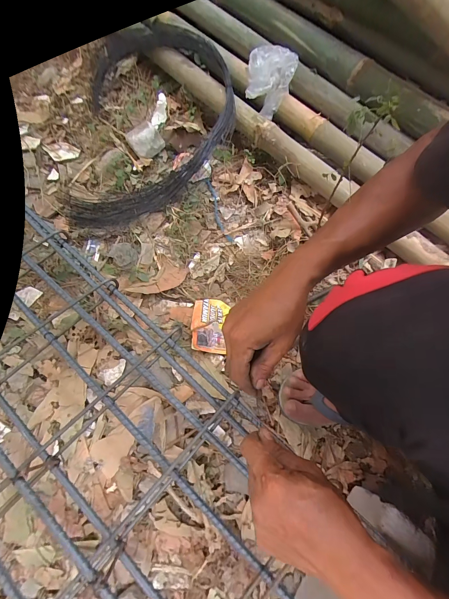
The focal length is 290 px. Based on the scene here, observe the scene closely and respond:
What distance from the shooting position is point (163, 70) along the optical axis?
810mm

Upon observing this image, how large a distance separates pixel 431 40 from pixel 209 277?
613mm

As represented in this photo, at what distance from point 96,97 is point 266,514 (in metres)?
1.000

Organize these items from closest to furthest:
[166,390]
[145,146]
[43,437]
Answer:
[166,390] < [43,437] < [145,146]

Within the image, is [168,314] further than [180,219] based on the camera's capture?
No

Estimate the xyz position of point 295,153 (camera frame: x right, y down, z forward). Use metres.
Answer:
(0.163, -0.337, 0.669)

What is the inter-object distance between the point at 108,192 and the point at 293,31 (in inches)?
23.92

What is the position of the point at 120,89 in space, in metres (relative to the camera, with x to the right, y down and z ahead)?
(-0.299, -0.600, 0.831)

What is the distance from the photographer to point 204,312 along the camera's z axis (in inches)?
24.03

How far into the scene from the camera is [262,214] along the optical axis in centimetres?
69.1

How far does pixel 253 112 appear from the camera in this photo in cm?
69.1

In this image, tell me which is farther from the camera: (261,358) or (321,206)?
(321,206)

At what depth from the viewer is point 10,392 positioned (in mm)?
539

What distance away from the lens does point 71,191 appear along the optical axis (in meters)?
0.706

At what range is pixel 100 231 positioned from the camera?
677 millimetres

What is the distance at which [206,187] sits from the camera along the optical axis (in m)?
0.723

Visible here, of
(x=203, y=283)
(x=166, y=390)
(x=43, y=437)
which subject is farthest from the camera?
(x=203, y=283)

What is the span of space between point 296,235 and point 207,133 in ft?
1.287

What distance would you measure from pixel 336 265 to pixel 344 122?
52.8 cm

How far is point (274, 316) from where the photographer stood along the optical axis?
0.999 feet

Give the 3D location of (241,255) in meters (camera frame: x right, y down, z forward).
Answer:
(0.038, -0.101, 0.667)

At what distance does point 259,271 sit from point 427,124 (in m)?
0.463

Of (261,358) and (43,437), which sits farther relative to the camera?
(43,437)
